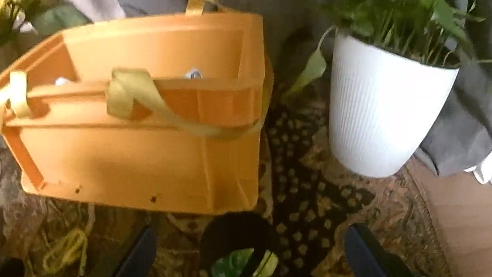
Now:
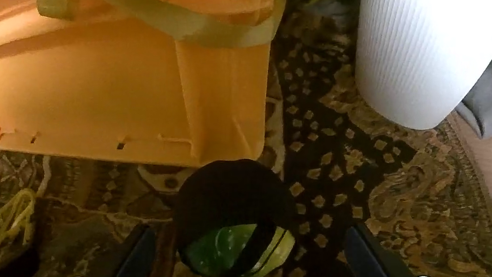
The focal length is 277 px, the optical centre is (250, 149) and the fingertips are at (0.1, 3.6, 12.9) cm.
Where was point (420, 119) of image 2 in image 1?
[379, 170]
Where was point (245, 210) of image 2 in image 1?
[247, 243]
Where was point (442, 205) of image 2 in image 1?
[394, 234]
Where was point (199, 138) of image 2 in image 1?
[213, 195]
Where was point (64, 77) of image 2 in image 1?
[110, 150]
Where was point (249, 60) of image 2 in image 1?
[247, 141]
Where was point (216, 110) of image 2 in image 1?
[226, 177]
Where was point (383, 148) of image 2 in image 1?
[347, 195]
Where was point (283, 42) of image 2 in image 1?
[272, 112]
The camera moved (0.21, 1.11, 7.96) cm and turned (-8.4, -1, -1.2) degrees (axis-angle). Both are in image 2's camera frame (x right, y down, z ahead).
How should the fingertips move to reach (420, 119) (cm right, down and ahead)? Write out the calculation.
In image 1: (379, 170)
Lens distortion: too large to triangulate
Estimated depth ≈ 21.6 cm
Right of the camera ≈ 15.4 cm
Down from the camera ≈ -2.7 cm
Offset = (right, down, depth) - fingertips = (15.4, -2.7, 21.6) - (0.1, 3.6, 12.9) = (15.3, -6.3, 8.7) cm
Would the fingertips close on that exact spot? no
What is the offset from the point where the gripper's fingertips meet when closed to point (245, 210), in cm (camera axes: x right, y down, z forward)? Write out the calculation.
In image 1: (247, 243)
Lens distortion: too large to triangulate
Estimated depth ≈ 11.0 cm
Right of the camera = (x - centre x) · depth / focal length = (245 - 250) · 11.0 / 277 = -0.2 cm
Down from the camera = (y - centre y) · depth / focal length = (210 - 149) · 11.0 / 277 = 2.4 cm
Offset = (right, down, depth) - fingertips = (-0.2, 2.4, 11.0) - (0.1, 3.6, 12.9) = (-0.3, -1.2, -1.9) cm
Would the fingertips close on that exact spot? maybe
